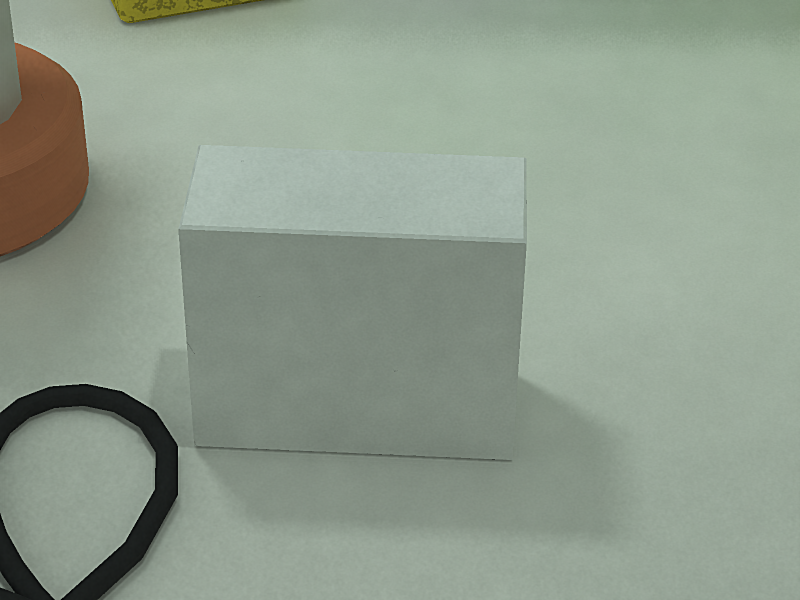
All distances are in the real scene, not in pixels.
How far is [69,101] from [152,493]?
0.150 meters

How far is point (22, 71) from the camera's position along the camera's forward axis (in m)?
0.608

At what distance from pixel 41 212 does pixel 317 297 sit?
135 millimetres

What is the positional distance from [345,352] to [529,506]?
64 millimetres

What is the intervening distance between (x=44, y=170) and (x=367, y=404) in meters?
0.138

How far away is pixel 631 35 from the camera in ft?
2.291

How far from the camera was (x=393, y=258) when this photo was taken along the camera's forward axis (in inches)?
18.88

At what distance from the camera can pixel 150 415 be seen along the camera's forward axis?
52.4 cm

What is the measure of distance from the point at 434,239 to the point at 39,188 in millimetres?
160

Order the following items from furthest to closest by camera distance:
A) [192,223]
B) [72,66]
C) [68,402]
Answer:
[72,66]
[68,402]
[192,223]

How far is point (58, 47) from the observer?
68.7 centimetres

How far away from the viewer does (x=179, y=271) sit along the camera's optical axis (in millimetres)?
585

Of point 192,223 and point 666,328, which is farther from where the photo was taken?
point 666,328

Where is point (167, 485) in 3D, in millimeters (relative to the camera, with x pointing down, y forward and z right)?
(48, 503, -61)

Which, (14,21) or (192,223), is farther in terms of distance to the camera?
(14,21)

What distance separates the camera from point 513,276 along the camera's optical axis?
1.578 feet

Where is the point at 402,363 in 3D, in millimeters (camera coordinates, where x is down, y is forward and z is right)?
(17, 501, 1)

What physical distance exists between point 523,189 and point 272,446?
9.9 cm

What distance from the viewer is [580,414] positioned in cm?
53.6

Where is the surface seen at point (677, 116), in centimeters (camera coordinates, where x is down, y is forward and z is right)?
(-6.3, 65.6, 9.5)

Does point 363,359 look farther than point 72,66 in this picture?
No

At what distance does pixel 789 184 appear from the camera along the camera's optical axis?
0.625 m

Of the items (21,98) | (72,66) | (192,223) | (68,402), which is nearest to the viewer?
(192,223)
